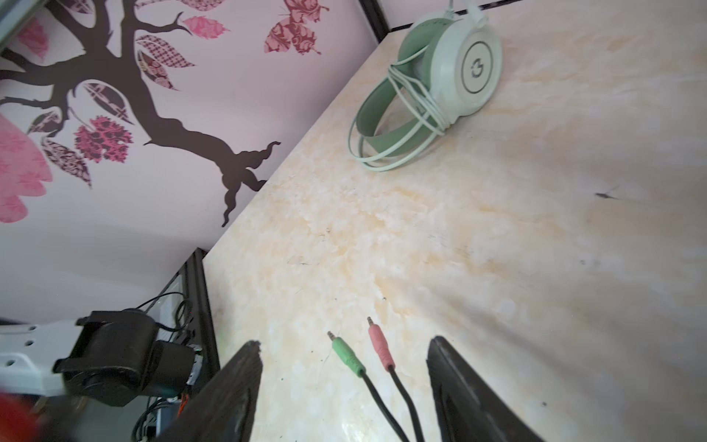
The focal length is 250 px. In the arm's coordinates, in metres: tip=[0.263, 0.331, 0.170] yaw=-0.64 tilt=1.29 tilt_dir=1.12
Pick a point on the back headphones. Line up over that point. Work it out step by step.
Back headphones: at (445, 68)
Spot straight below the gripper: (453, 407)
Offset right in the picture ≈ 0.102 m, ignoring height (the point only appears left of the landing spot because of the viewpoint)
Offset up in the picture ≈ 0.272 m
Picture right, in the arm's axes = (cos(yaw), sin(yaw)) = (cos(-0.64), sin(-0.64)) = (0.802, -0.597)
Picture up, in the arm's axes = (-sin(yaw), cos(yaw)) = (0.597, 0.802)
Move = offset right × picture right + offset up × picture up = 0.102 × (0.802, -0.597) + 0.272 × (0.597, 0.802) = (0.244, 0.157) m
New position = tip + move = (0.263, 0.331) + (0.244, 0.157) = (0.507, 0.488) m
Distance to move = √(0.244² + 0.157²) = 0.290 m
Already lined up (within 0.02 m)? 0.290 ≥ 0.02, so no
